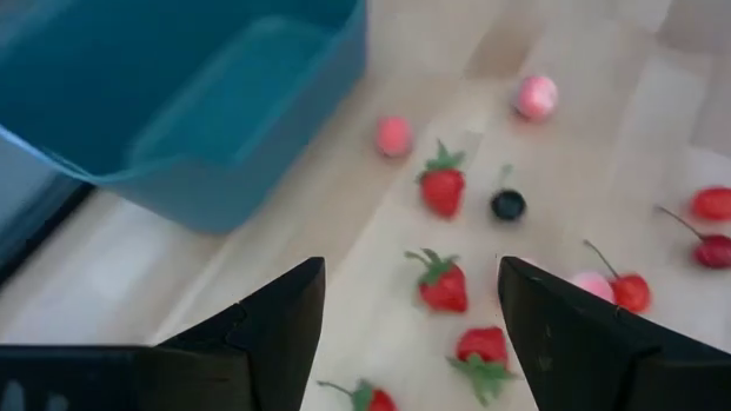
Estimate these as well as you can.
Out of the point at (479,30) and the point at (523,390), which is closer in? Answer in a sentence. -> Looking at the point at (479,30) and the point at (523,390), the camera sits closer to the point at (523,390).
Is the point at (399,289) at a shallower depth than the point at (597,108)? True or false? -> True.
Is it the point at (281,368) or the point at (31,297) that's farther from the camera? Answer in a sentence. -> Between the point at (281,368) and the point at (31,297), the greater distance from the camera belongs to the point at (31,297).
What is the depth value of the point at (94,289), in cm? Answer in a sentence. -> The photo places the point at (94,289) at a depth of 30.3 cm.
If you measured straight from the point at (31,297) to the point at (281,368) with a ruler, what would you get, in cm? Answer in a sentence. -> The distance separating the point at (31,297) and the point at (281,368) is roughly 34.7 cm.
